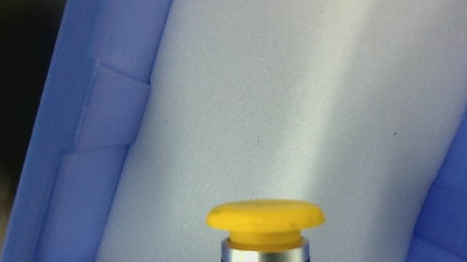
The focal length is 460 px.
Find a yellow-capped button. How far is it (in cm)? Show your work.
Position in the image: (260, 225)
Endpoints: (208, 225), (318, 225)
Apparent size = 318 - 208 = 110 px
True size ≈ 3.5 cm
Distance from the camera = focal length · true size / apparent size = 460 · 3.5 / 110 = 14.6 cm
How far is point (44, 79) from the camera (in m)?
0.277
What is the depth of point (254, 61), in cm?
25.2
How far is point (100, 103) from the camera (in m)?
0.167
